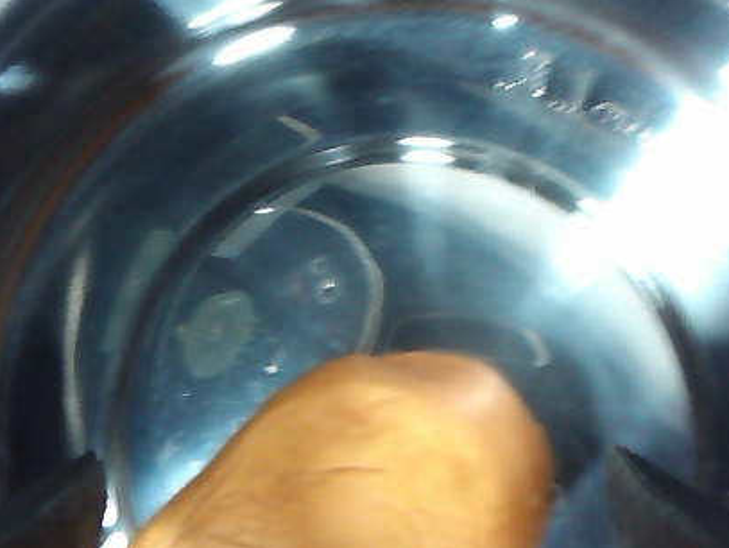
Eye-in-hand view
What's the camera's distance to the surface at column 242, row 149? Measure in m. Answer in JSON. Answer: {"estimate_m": 0.190}
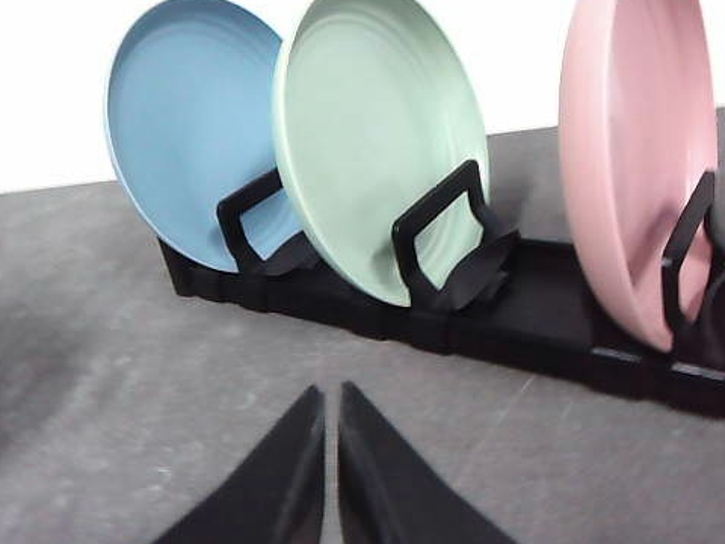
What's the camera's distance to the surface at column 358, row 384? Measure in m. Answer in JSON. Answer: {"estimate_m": 0.386}
